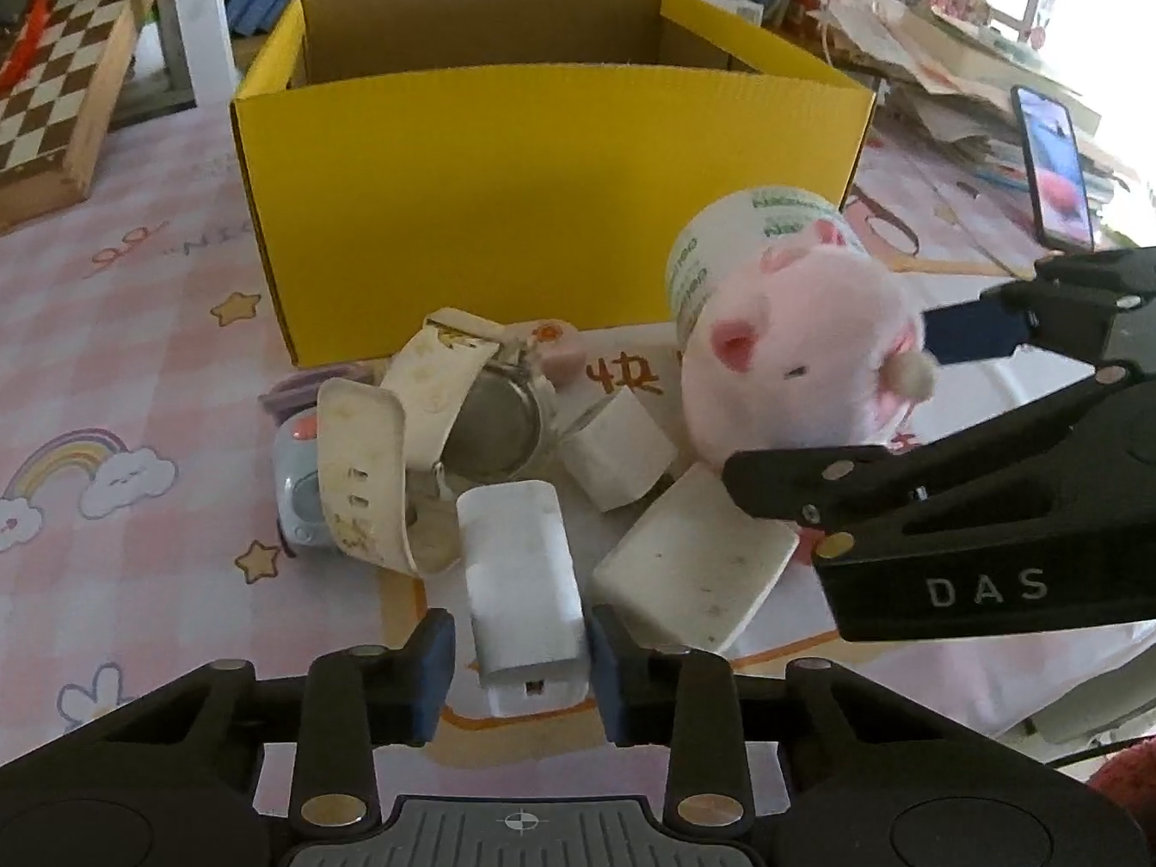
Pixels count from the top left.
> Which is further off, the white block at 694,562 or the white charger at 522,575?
the white block
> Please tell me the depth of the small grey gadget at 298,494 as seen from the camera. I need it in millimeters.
about 168 millimeters
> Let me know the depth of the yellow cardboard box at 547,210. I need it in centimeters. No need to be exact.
about 22 centimeters
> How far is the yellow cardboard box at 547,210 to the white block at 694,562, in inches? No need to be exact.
about 5 inches
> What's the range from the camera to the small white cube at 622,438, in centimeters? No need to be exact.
about 19 centimeters
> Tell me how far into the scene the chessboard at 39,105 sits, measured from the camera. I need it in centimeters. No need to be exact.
about 33 centimeters
